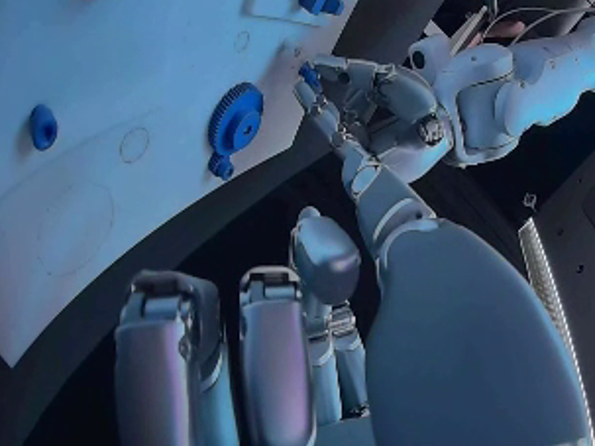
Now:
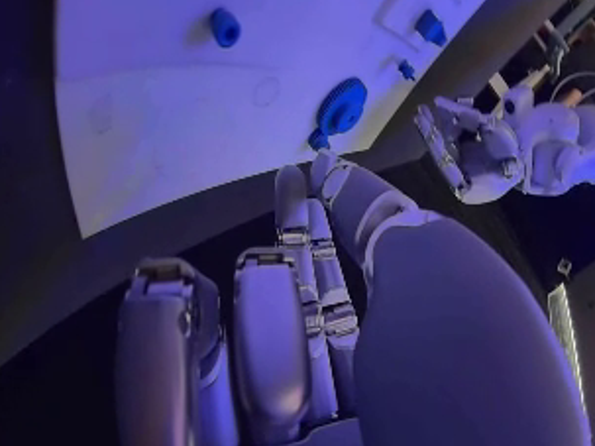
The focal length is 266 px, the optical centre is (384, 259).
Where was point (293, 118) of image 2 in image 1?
[182, 152]
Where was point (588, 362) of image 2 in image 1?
[565, 289]
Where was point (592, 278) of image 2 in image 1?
[558, 205]
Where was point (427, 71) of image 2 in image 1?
[335, 46]
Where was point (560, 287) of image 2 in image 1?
[529, 222]
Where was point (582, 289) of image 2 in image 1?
[550, 219]
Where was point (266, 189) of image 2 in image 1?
[181, 232]
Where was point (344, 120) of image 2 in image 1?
[240, 134]
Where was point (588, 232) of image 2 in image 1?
[548, 162]
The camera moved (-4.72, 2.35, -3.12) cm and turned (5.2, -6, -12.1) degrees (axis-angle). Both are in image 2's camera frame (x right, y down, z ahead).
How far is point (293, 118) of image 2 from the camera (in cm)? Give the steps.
Same point in image 1: (182, 152)
Lens distortion: too large to triangulate
Depth by eye: about 23.4 cm
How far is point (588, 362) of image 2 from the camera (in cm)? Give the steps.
Same point in image 1: (565, 289)
Lens distortion: too large to triangulate
Depth by eye: about 161.2 cm
